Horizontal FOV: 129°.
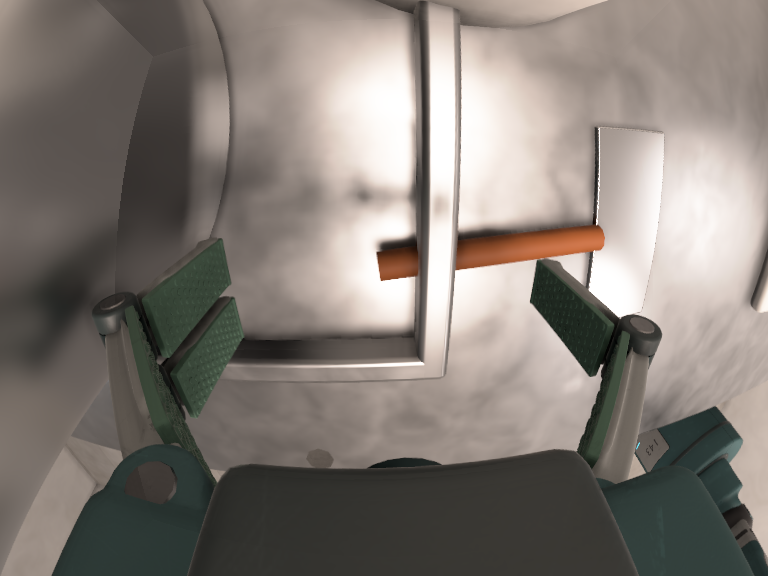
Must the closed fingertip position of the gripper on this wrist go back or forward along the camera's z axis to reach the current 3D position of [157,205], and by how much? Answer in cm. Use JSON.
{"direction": "back", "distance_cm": 4.4}

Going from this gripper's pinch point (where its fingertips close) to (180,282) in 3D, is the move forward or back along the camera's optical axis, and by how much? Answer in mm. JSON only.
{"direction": "back", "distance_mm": 53}

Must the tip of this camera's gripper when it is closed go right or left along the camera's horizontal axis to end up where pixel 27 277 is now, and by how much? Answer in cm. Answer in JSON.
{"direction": "left", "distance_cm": 10.0}

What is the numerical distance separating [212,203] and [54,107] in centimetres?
15.3

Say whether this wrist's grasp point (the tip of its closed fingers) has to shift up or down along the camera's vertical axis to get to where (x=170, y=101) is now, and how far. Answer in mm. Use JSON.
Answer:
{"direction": "up", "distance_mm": 85}

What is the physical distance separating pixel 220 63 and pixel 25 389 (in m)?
0.209

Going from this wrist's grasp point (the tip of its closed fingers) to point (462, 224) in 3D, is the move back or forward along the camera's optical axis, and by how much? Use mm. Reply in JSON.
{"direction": "forward", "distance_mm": 69}

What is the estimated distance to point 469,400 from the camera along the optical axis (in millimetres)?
327

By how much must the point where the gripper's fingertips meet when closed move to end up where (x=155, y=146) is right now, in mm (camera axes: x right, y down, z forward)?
(-100, -60, -58)

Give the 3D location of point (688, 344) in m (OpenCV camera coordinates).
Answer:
(0.397, 0.074, 0.317)

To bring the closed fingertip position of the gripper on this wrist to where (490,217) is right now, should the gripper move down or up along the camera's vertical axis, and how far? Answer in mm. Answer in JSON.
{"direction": "up", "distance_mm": 51}

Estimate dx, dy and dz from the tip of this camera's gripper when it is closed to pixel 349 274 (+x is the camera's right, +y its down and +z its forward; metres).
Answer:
(-0.026, -0.009, 0.085)

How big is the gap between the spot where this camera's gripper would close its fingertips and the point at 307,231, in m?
0.097

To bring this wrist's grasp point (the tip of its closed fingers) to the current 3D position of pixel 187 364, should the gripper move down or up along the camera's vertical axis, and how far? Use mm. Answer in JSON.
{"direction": "down", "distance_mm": 34}

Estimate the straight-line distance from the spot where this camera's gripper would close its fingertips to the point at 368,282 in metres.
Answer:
0.089

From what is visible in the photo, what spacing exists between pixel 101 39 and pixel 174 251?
0.408ft

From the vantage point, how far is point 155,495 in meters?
0.038

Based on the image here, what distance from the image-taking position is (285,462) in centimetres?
37.0

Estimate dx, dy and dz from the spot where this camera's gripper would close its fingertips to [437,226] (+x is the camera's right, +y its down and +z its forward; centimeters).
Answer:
(3.4, -3.7, 3.4)

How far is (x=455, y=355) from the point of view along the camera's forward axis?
29.9cm
